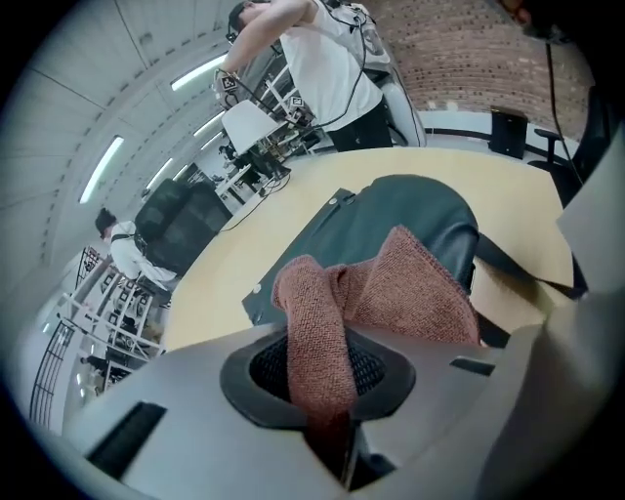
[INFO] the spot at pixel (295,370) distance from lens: 0.07 metres
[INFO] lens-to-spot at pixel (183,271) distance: 0.65 metres
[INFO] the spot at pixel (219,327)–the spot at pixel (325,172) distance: 0.50 metres
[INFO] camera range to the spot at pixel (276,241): 0.33 metres
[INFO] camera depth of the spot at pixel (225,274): 0.37 metres
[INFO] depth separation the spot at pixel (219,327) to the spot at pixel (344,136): 0.35 metres
